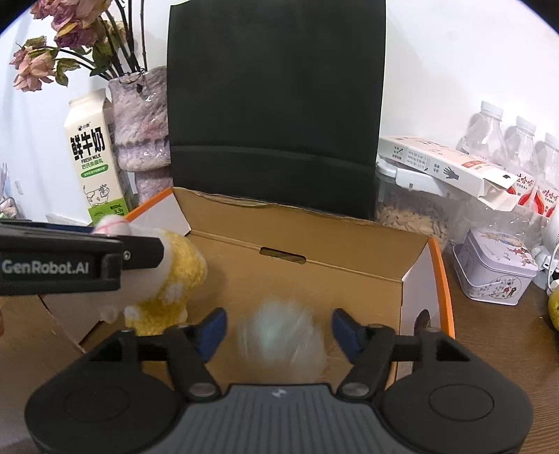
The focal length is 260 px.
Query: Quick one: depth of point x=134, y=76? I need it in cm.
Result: 23.4cm
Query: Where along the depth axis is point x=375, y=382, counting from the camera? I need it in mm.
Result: 58mm
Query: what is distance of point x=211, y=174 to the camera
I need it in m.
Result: 0.303m
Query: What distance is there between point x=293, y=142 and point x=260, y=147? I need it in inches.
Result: 1.5in
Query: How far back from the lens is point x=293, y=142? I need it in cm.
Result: 24.8cm
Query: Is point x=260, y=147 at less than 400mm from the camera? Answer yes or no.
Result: Yes
